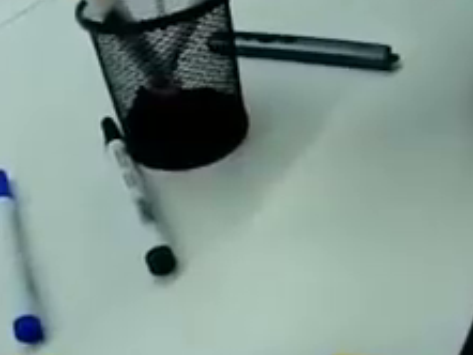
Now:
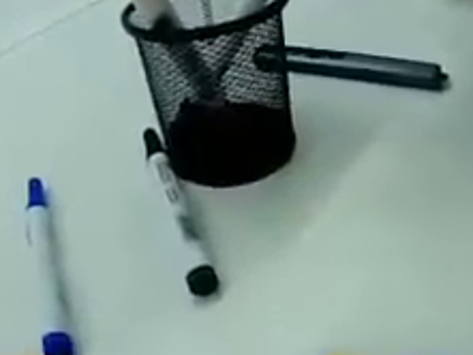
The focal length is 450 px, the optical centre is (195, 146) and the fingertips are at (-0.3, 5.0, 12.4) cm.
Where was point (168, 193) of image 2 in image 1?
[125, 178]
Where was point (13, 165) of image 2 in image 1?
out of view
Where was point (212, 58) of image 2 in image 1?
[162, 48]
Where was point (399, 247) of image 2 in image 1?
[351, 223]
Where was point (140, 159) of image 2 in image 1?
[98, 146]
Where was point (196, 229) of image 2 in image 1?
[154, 212]
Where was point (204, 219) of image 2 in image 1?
[161, 201]
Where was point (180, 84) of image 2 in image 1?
[133, 73]
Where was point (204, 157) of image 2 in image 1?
[159, 142]
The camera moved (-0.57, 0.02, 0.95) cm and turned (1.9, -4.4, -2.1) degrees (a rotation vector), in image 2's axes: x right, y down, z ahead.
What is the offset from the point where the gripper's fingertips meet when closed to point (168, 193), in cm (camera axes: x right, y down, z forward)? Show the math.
Same point in image 1: (125, 178)
Lens distortion: small
Without the rotation = (125, 178) rotated by (-1.9, 4.4, 2.1) degrees = (159, 191)
Parallax in x = 159 - 168 = -9 px, too small to triangulate
Depth ≈ 23.8 cm
Right of the camera = (x - centre x) × depth / focal length = (168 - 195) × 23.8 / 450 = -1.4 cm
Down from the camera = (y - centre y) × depth / focal length = (193 - 146) × 23.8 / 450 = 2.5 cm
From the fingertips = (right, down, depth) - fingertips = (-1.4, 2.5, 23.8) - (-0.3, 5.0, 12.4) = (-1.1, -2.5, 11.4) cm
Between the fingers? no
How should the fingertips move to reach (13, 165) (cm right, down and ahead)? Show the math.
Same point in image 1: out of view, so can't triangulate
Depth ≈ 31.6 cm
Right of the camera ≈ -13.6 cm
Down from the camera ≈ 1.4 cm
From the fingertips = (right, down, depth) - fingertips = (-13.6, 1.4, 31.6) - (-0.3, 5.0, 12.4) = (-13.3, -3.6, 19.2) cm
Between the fingers? no
